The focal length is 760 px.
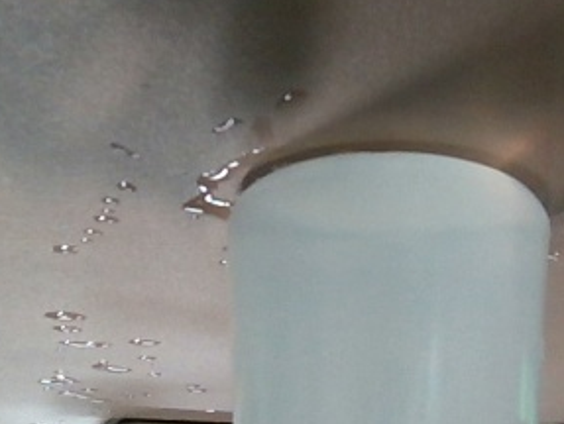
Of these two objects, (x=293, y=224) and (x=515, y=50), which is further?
(x=293, y=224)

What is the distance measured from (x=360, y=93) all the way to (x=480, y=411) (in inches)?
2.40

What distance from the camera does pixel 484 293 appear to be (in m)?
0.140

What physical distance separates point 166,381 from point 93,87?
0.330 meters

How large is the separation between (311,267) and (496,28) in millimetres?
59

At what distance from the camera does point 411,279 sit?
13.7 centimetres

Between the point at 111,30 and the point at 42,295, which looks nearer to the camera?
the point at 111,30

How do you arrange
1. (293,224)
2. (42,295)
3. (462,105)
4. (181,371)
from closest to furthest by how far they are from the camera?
(462,105) → (293,224) → (42,295) → (181,371)

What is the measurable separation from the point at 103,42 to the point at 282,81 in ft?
0.090

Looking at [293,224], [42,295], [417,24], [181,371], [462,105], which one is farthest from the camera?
[181,371]

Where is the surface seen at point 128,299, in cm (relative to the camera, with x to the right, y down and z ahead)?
(-4.9, 2.8, 26.4)

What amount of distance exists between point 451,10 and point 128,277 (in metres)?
0.159

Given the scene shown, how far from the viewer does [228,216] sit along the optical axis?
18.5cm

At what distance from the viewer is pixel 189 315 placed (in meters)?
0.283

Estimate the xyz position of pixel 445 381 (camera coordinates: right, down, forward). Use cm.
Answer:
(2.9, 3.0, 13.4)

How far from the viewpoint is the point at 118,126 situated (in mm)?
142

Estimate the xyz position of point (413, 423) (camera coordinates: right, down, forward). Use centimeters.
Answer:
(2.3, 3.6, 13.2)

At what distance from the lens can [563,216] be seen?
0.173m

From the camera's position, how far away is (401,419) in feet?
0.432

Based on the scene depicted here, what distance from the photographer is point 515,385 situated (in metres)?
0.142

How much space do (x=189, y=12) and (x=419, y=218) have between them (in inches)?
2.28

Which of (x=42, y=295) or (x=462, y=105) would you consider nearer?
(x=462, y=105)

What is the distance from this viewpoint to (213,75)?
0.123 metres
